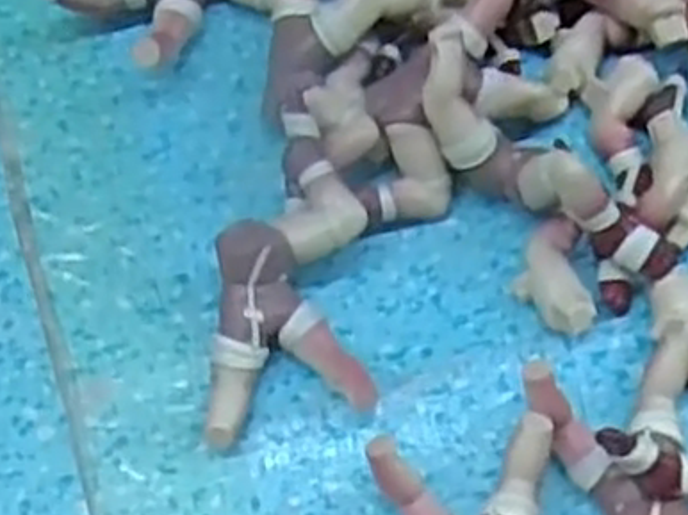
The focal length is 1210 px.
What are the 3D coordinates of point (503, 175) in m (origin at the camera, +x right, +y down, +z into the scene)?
(0.028, -0.014, 0.214)

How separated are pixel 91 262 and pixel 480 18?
82 millimetres

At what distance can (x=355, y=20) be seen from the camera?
8.57 inches

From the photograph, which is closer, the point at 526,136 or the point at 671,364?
the point at 671,364

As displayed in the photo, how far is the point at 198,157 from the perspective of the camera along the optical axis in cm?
22.6

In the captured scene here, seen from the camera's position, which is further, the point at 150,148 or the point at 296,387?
the point at 150,148

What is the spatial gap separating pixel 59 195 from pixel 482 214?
0.08m

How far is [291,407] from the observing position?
20.4 cm

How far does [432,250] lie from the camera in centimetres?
21.9

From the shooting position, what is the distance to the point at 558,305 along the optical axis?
204 mm

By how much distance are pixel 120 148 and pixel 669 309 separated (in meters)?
0.10

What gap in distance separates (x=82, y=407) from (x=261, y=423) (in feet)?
0.10

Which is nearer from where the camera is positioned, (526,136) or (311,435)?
(311,435)

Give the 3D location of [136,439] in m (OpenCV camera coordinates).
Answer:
(-0.035, 0.031, 0.202)

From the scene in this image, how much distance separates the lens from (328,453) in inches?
7.95

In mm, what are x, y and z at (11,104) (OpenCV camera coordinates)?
(-64, -29, 230)

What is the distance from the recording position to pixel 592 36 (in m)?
0.23

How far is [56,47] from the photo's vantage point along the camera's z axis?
0.774 ft

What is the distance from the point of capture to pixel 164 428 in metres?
0.20

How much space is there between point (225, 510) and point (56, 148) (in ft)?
0.25

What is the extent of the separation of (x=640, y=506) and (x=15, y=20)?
0.15m
